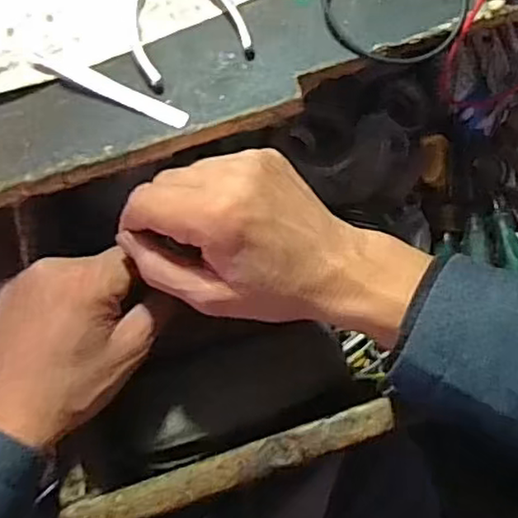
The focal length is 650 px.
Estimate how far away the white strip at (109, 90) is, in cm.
36.2
